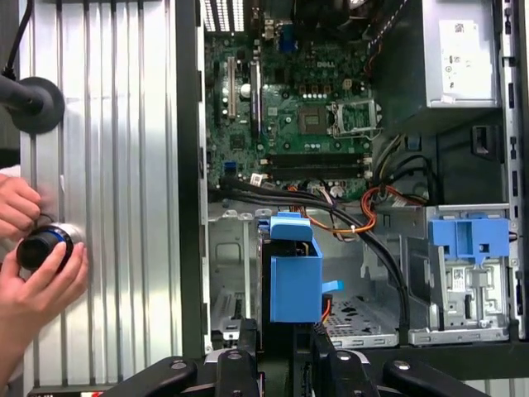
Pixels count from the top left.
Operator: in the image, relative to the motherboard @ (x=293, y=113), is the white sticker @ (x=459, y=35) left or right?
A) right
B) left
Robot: A)
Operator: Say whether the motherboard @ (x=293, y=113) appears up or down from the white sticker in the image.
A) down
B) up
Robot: A)
